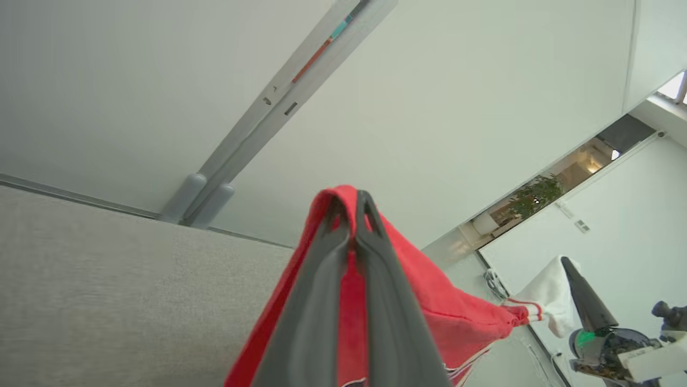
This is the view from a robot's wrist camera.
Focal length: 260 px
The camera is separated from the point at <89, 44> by 35.1 centimeters.
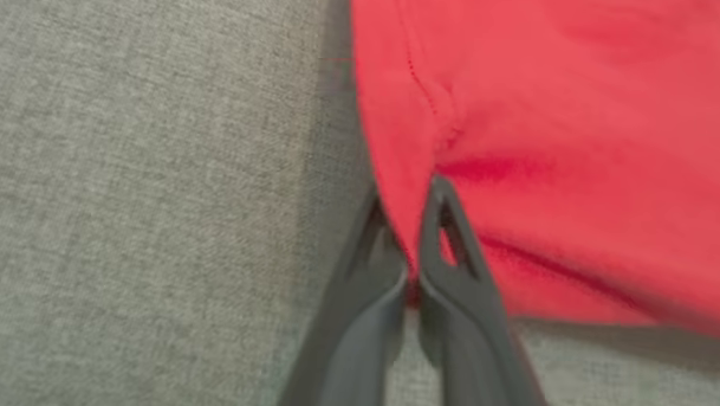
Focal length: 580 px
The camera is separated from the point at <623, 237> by 16.2 centimeters.
